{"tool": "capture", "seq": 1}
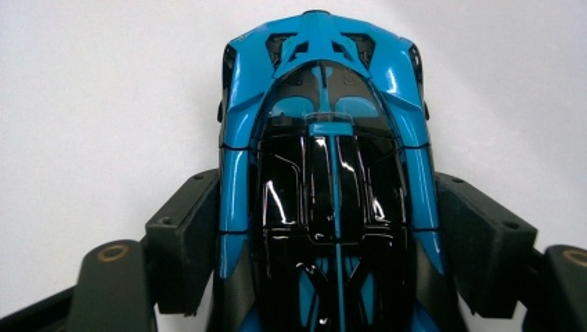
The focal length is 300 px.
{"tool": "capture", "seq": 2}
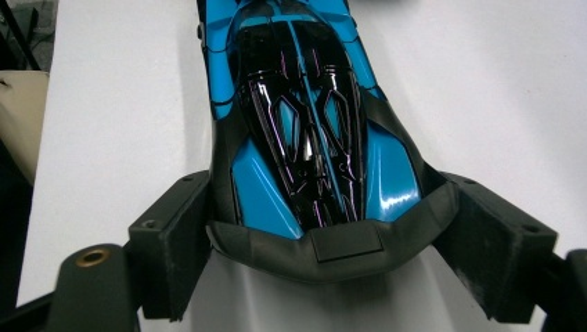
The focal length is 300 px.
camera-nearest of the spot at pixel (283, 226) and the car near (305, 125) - The spot at pixel (283, 226)
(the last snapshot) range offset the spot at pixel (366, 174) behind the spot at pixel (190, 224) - 2.1cm
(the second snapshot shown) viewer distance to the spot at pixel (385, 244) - 7.1cm
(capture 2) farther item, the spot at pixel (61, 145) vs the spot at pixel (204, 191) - The spot at pixel (61, 145)
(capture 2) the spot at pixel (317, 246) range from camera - 6.9cm
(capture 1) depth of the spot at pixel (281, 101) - 7.9cm
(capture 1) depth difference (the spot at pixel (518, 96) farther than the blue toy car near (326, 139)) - 5.1cm
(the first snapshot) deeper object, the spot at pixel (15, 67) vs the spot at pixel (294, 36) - The spot at pixel (15, 67)
